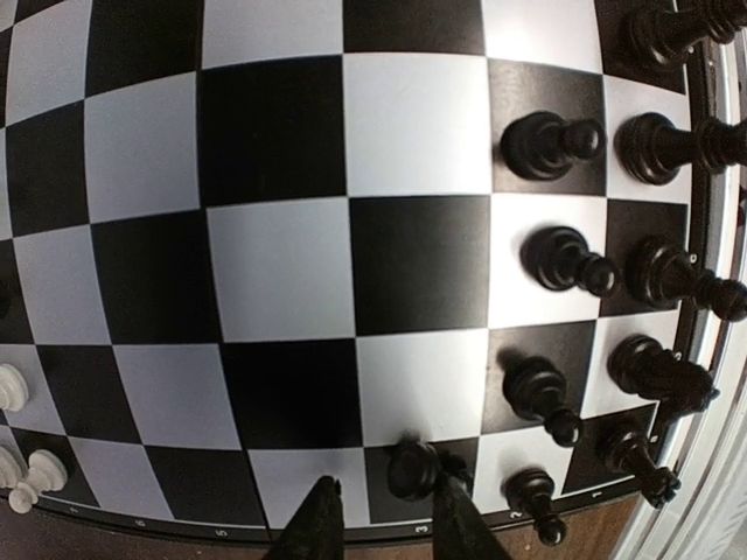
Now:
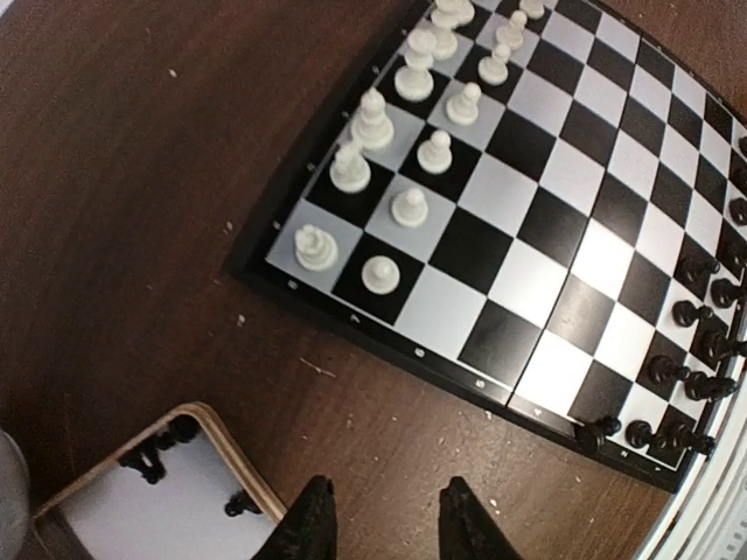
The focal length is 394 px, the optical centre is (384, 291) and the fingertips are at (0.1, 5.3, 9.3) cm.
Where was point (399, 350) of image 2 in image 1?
[125, 527]
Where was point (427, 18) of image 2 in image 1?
out of view
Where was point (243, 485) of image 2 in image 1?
out of view
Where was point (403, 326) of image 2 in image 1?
[106, 504]
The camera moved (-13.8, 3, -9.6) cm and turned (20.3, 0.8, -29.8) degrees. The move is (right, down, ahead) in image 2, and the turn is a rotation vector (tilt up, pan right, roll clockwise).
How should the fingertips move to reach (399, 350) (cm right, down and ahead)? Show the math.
Match in image 1: (125, 527)
Lens distortion: too large to triangulate
Depth by eye ≈ 17.0 cm
Right of the camera = (x − centre x) × depth ÷ focal length = (399 − 384) × 17.0 ÷ 394 = 0.6 cm
Down from the camera = (y − centre y) × depth ÷ focal length = (350 − 291) × 17.0 ÷ 394 = 2.5 cm
From the fingertips = (right, down, depth) − fingertips = (0.6, 2.5, 17.0) − (0.1, 5.3, 9.3) = (0.5, -2.8, 7.7) cm
Between the fingers? no
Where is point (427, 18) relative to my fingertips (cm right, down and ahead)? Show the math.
Match in image 1: out of view, so can't triangulate
Depth by eye ≈ 18.4 cm
Right of the camera ≈ 2.4 cm
Down from the camera ≈ -15.3 cm
From the fingertips = (right, down, depth) − fingertips = (2.4, -15.3, 18.4) − (0.1, 5.3, 9.3) = (2.3, -20.6, 9.1) cm
Between the fingers? no
